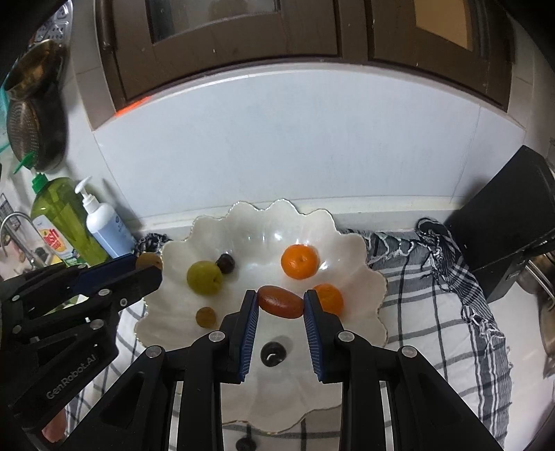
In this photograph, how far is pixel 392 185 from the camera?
29.5 centimetres

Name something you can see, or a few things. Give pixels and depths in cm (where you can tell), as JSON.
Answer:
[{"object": "green dish-soap bottle", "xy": [59, 215]}, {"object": "black knife block", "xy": [510, 222]}, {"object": "checked cloth", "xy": [434, 302], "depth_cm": 24.2}, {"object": "round orange mandarin", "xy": [299, 261], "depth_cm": 26.8}, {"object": "white scalloped glass bowl", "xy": [350, 250]}, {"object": "white pump bottle", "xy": [104, 222], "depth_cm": 25.8}]

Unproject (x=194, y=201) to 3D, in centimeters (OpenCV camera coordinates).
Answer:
(-13.9, -6.0, 31.9)

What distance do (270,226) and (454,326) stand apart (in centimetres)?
31.4

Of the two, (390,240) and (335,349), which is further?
(390,240)

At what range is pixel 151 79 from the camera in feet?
0.702

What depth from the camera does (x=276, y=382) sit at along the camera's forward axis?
0.641ft

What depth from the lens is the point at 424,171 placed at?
27.0 centimetres

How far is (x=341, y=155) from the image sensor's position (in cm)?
26.3

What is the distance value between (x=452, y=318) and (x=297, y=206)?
29.6 cm

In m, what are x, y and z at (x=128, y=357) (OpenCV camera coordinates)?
(-0.227, 0.177, 0.223)

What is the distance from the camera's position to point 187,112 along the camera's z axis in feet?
0.694

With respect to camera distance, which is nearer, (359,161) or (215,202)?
(359,161)

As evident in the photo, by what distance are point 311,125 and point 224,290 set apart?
24.5cm

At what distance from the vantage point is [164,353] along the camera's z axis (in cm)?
6.5

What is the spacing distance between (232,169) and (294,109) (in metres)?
0.119

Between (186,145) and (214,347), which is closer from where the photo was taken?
(214,347)

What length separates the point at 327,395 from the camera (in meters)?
0.150
